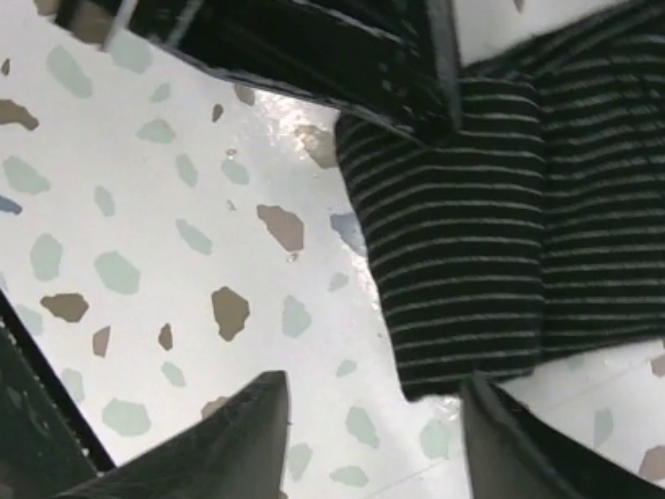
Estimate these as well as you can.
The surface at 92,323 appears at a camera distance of 25.5 cm.
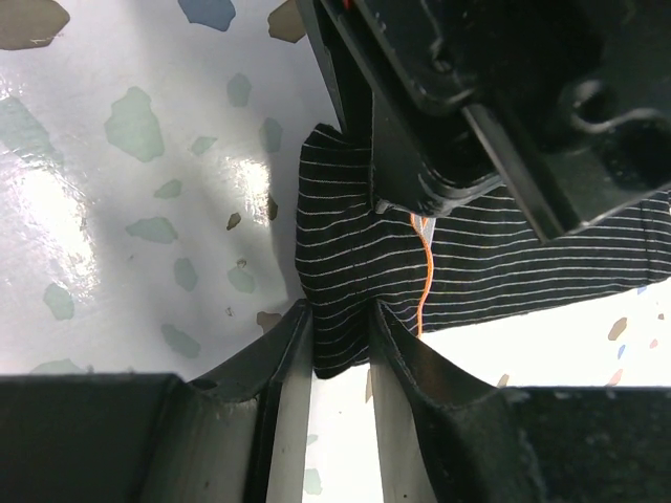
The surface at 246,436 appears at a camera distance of 5.2 cm.
